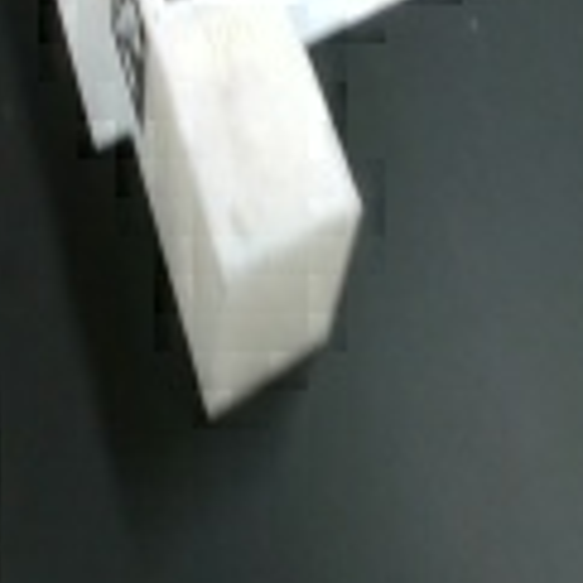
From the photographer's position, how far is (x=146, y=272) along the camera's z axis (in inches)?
6.79

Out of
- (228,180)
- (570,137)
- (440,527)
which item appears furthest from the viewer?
(570,137)

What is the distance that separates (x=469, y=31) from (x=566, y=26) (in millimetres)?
31

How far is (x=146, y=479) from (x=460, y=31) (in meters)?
0.115

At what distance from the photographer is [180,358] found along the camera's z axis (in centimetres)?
16.8

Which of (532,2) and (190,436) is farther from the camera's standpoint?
(532,2)

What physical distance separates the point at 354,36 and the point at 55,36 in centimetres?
7.8

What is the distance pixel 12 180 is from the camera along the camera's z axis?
173 millimetres

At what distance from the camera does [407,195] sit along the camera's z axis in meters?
0.193

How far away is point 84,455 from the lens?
6.18 inches

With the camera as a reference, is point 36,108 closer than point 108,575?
No

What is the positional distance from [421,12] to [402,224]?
0.043 meters

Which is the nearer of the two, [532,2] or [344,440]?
[344,440]

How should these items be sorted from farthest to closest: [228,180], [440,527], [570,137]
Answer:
[570,137], [440,527], [228,180]

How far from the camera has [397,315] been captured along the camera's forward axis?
0.597ft

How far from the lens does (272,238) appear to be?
0.144 meters

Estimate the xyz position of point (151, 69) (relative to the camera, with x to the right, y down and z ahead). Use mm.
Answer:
(-29, -26, 158)

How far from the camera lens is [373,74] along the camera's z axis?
20.3 centimetres

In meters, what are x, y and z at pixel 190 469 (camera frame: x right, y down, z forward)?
(-0.021, 0.021, 0.160)

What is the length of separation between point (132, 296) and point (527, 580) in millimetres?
94

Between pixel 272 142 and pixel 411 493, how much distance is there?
0.055 m

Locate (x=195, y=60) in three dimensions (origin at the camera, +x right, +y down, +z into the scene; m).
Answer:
(-0.020, -0.026, 0.154)

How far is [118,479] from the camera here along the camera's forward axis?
0.515ft
